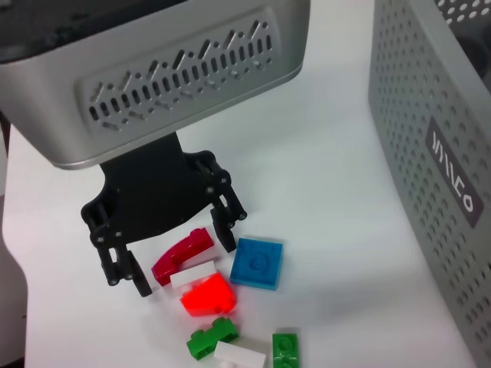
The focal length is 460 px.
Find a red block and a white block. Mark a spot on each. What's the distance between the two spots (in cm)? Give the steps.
Red block: at (198, 241), depth: about 32.8 cm
White block: at (185, 280), depth: about 31.4 cm
Offset across the image: about 2.5 cm
Depth offset = 32.8 - 31.4 = 1.4 cm
Straight-line distance = sqrt(offset across the image^2 + depth offset^2) = sqrt(2.5^2 + 1.4^2) = 2.9 cm
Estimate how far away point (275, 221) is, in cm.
34.0
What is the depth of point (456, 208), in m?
0.228
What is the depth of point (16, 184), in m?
0.396
